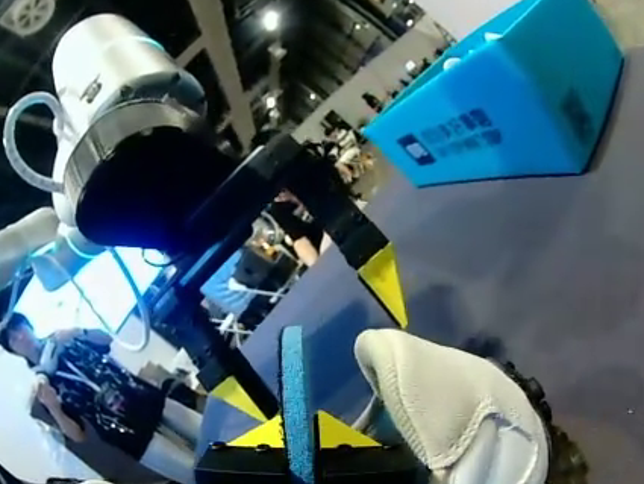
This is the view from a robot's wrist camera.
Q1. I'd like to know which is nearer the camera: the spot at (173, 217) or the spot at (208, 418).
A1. The spot at (173, 217).

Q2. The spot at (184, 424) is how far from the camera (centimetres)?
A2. 121.9 cm.

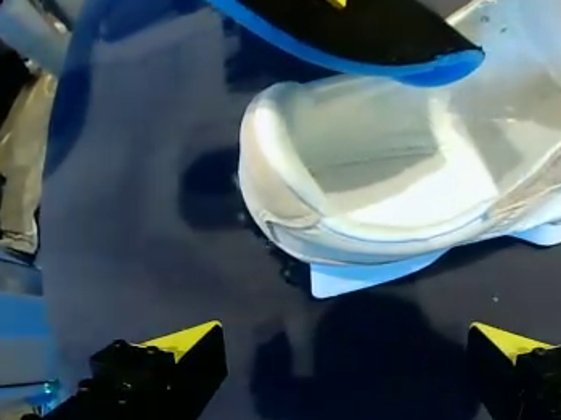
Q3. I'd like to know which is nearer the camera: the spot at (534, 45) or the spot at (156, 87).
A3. The spot at (534, 45).

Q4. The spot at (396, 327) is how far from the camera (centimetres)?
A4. 18.4 cm.

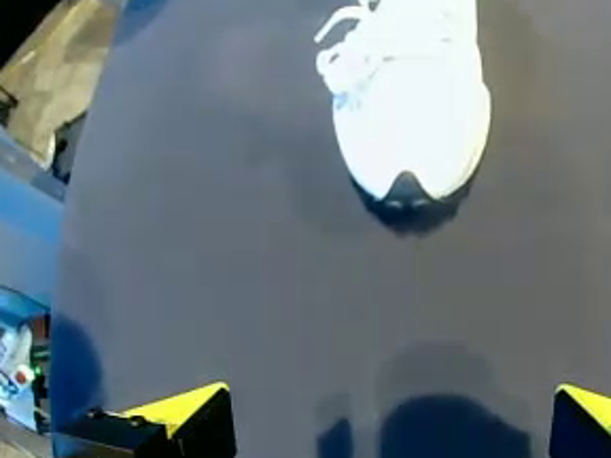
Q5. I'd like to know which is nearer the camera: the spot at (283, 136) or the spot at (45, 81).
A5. The spot at (283, 136).

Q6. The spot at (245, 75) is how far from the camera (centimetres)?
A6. 37.3 cm.

